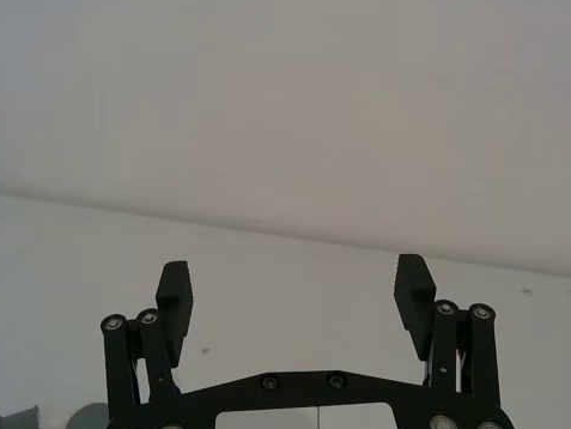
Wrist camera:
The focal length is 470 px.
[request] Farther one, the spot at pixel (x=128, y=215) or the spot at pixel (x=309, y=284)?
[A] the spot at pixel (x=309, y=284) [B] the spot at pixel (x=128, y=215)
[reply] [B] the spot at pixel (x=128, y=215)
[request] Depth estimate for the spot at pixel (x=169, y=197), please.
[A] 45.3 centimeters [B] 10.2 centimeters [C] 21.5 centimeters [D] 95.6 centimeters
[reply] [A] 45.3 centimeters
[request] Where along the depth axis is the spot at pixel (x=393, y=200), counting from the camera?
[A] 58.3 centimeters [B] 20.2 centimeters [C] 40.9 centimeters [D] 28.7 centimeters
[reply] [C] 40.9 centimeters
